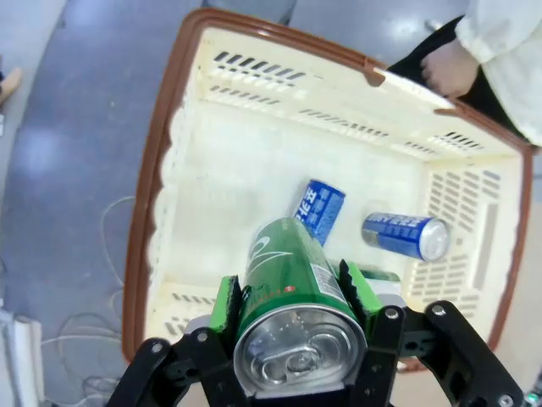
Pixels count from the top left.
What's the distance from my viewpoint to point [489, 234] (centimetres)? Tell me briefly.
Measured from the camera, point [489, 234] is 31.1 cm away.
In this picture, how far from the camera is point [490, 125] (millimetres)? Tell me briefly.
Along the camera's viewing axis, point [490, 125] is 248 mm out.
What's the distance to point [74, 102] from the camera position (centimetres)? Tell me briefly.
Measured from the camera, point [74, 102] is 35.1 cm away.
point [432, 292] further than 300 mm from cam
yes
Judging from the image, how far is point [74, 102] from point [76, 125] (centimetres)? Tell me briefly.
Between point [74, 102] and point [76, 125], the distance is 3.5 cm.
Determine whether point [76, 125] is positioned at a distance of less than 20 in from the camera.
yes
